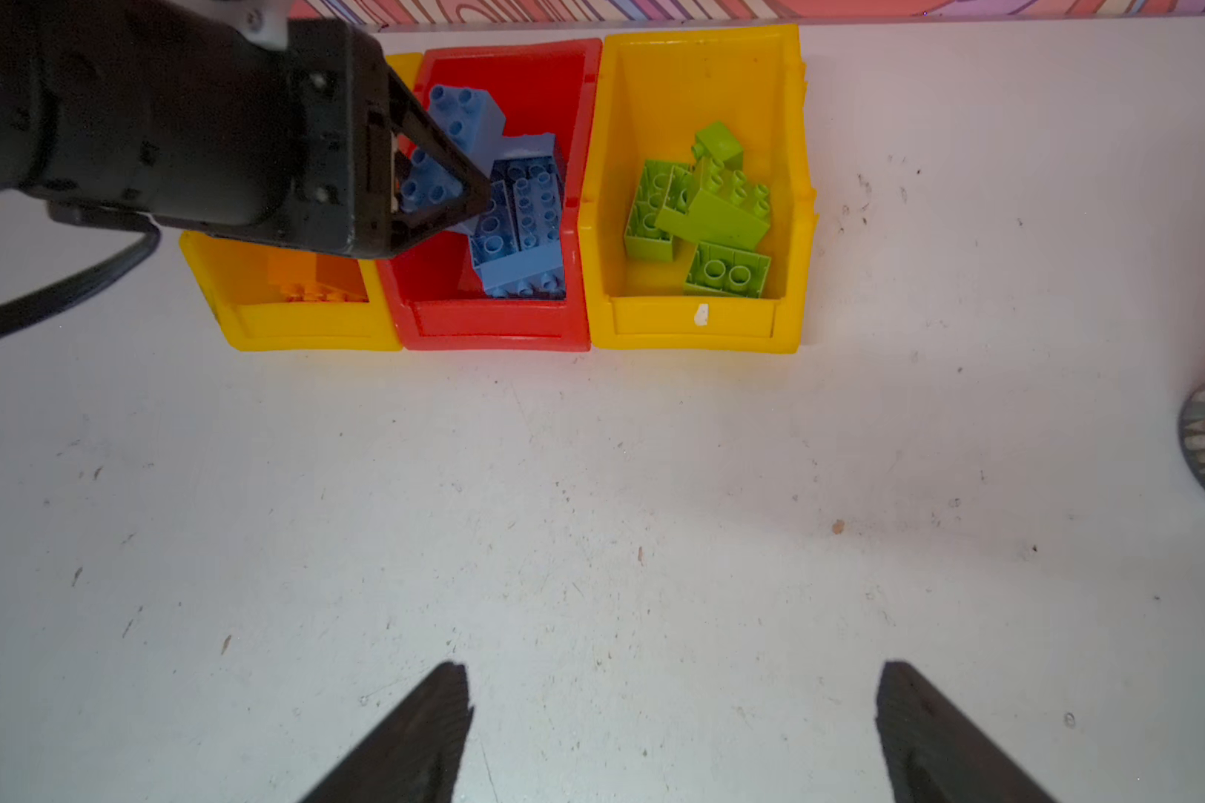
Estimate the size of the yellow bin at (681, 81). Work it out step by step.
Physical size ≈ 18.8 cm
Opposite edges: (697, 31), (697, 348)
Apparent size = 348 − 31 = 317 px
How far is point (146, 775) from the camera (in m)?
0.26
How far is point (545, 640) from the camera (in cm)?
27.0
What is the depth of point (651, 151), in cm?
36.7
